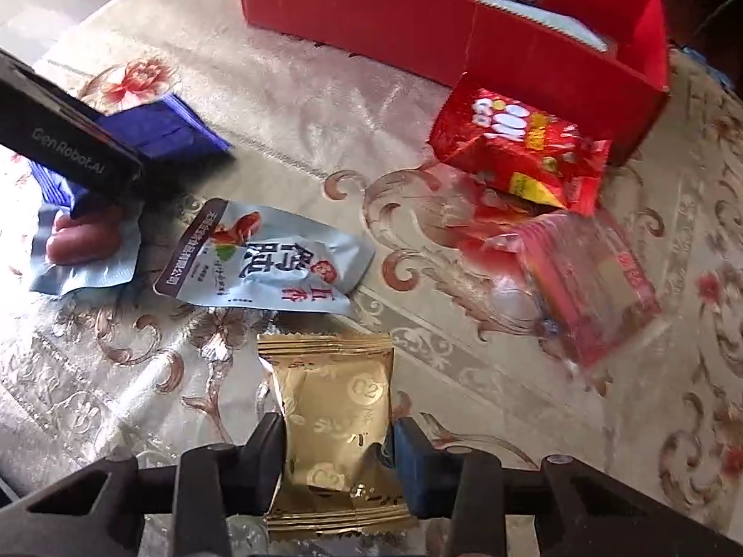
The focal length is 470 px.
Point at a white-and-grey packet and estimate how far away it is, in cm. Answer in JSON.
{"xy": [264, 266], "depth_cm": 20.3}
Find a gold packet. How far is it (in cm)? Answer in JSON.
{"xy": [333, 397], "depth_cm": 14.6}
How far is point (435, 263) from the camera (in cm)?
21.9
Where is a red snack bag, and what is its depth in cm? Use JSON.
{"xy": [521, 147], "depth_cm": 20.9}
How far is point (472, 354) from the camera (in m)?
0.202
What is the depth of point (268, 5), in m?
0.270
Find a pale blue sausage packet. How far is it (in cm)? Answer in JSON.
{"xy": [89, 253], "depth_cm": 21.2}
